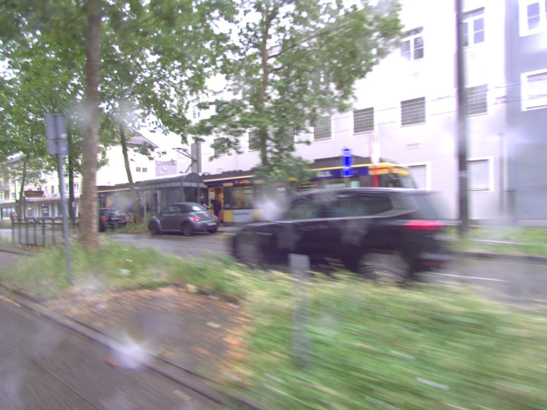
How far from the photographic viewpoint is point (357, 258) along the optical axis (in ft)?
20.8

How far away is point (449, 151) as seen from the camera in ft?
68.6

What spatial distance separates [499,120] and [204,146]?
21939 mm

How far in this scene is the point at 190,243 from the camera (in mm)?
12874

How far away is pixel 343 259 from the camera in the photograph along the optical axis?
20.8 ft

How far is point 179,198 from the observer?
19.3m

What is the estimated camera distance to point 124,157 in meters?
54.5

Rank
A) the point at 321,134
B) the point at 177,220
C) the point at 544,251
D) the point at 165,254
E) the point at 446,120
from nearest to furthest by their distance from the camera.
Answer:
the point at 165,254
the point at 544,251
the point at 177,220
the point at 446,120
the point at 321,134

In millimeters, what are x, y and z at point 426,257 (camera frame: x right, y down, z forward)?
(2295, 773, 5711)

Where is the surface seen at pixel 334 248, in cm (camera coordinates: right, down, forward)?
(105, 74, 651)

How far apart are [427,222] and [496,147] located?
16751 millimetres

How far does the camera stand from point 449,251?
5570 mm

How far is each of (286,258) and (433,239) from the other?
2587mm

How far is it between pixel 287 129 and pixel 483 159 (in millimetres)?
12645

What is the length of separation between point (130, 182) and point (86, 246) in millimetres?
13771

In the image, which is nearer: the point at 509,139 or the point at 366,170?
the point at 366,170

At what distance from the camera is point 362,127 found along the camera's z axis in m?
24.1

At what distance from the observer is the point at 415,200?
5.80m

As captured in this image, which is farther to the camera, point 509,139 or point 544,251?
point 509,139

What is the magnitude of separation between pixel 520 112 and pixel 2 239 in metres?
23.7

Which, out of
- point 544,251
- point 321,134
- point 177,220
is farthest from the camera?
point 321,134

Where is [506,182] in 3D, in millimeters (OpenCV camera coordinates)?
(11702, -1105, 19391)
